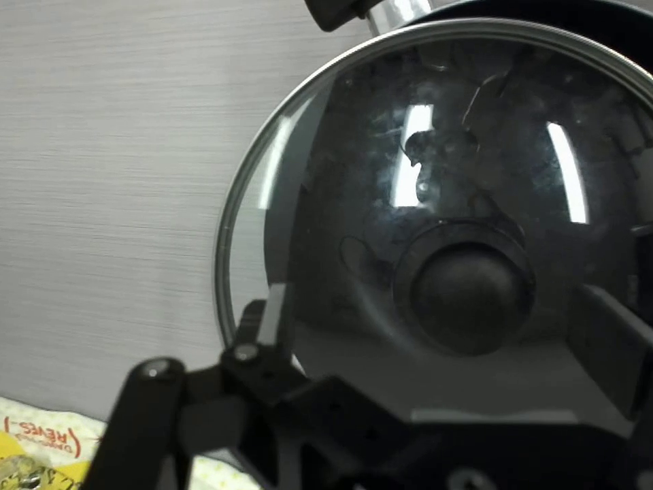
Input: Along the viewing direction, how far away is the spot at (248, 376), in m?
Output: 0.108 metres or so.
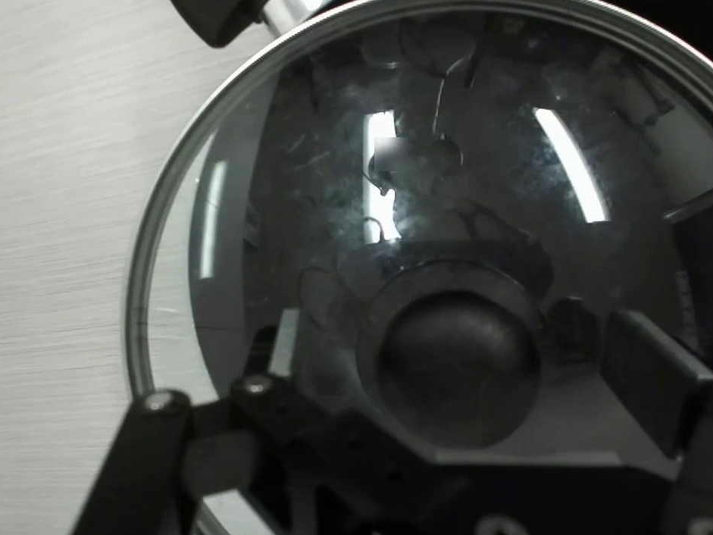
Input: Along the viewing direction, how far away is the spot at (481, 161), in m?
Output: 0.188 metres or so.
